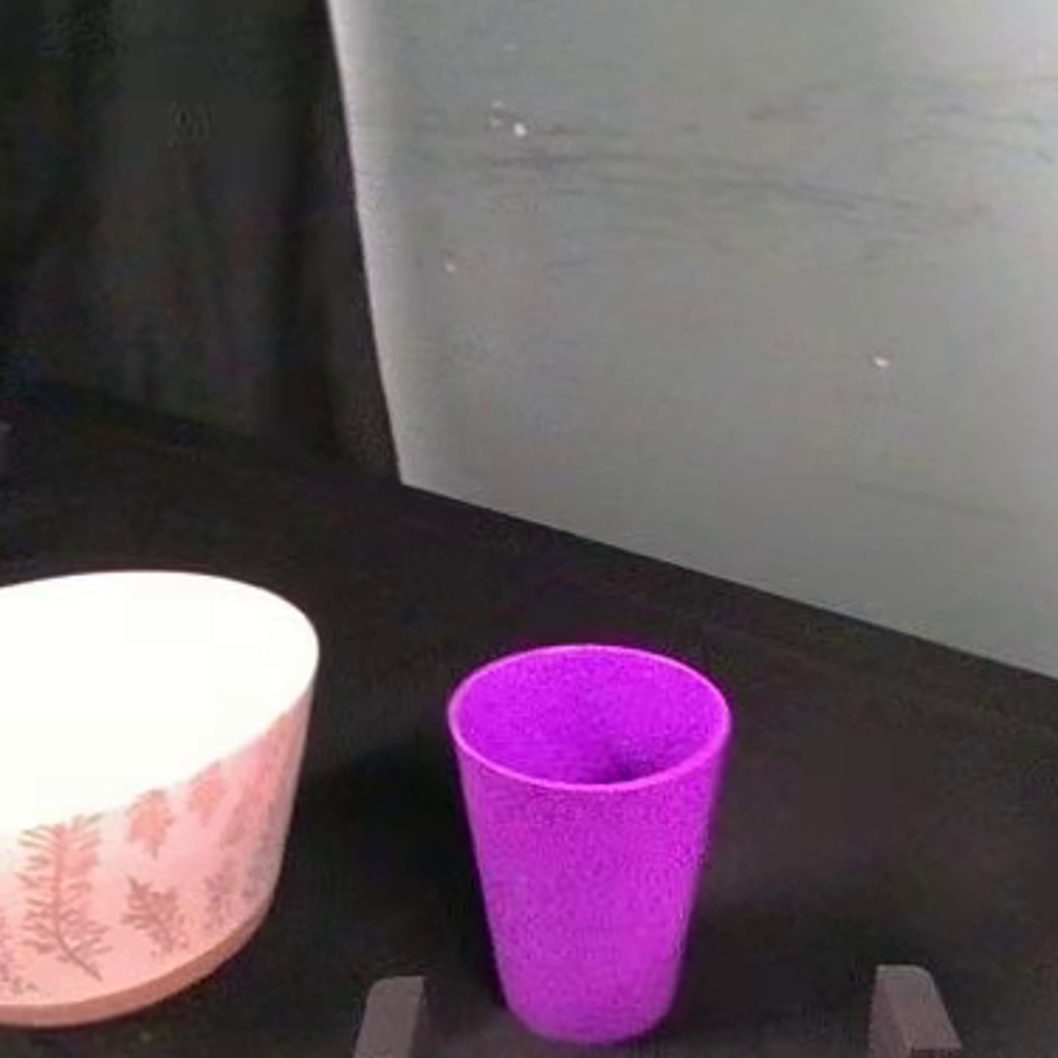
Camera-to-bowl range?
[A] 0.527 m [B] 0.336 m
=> [B] 0.336 m
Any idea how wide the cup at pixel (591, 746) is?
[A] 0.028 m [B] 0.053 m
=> [B] 0.053 m
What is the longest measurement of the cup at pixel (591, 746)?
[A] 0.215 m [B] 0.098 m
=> [B] 0.098 m
